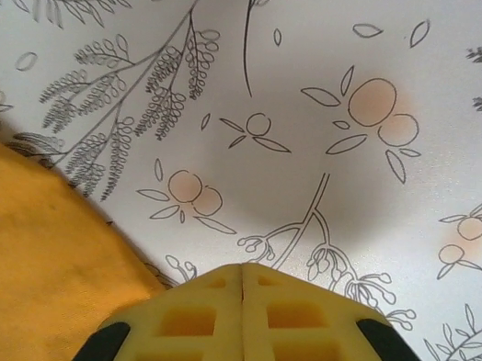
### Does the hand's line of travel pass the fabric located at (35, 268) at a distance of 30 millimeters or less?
no

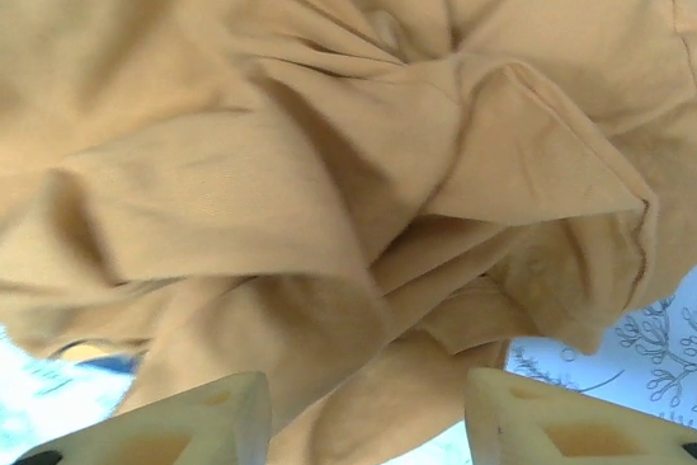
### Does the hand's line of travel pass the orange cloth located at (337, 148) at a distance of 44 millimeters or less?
yes

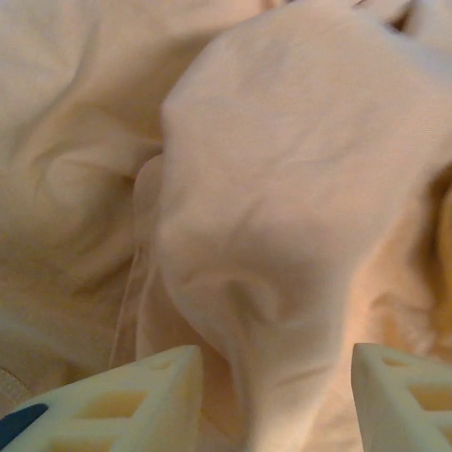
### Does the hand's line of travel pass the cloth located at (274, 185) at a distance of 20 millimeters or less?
no

